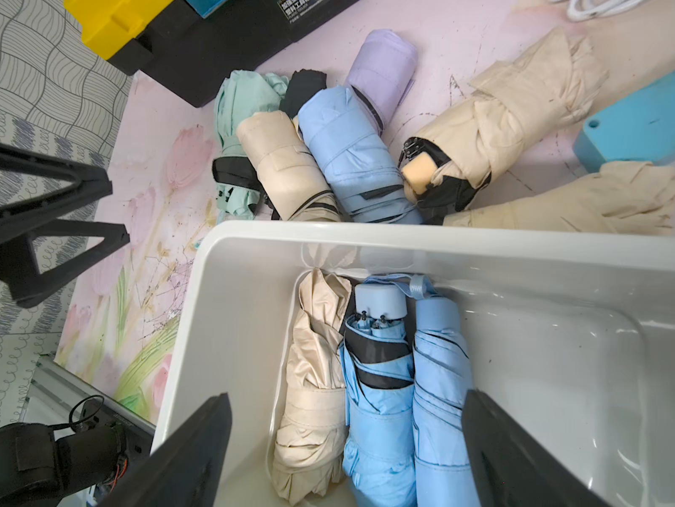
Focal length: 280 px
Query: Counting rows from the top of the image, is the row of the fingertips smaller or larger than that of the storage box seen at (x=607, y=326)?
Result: Larger.
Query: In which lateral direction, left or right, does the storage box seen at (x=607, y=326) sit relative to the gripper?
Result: right
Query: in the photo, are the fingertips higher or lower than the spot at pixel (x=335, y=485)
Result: Higher.
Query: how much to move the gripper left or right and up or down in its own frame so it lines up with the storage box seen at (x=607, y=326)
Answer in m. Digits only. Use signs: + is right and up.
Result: (+0.191, -0.052)
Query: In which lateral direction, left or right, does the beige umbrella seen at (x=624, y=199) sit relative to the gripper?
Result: right
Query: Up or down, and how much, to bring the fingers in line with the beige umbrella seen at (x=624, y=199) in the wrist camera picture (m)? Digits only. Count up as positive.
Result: +0.033
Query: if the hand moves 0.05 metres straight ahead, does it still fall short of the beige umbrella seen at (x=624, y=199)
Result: Yes.
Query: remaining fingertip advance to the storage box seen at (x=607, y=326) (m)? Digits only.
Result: 0.100
